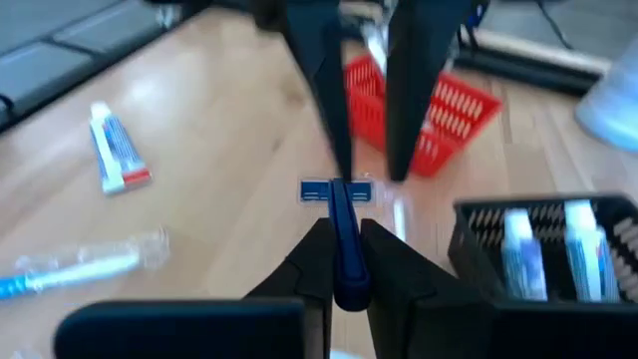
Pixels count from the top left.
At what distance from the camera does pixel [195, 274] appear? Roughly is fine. 9in
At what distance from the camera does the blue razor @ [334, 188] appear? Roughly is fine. 5in
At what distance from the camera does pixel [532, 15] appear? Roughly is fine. 108in
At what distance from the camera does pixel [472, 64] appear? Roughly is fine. 19in
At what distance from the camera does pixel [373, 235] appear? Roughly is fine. 4in
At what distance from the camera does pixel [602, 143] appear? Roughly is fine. 16in
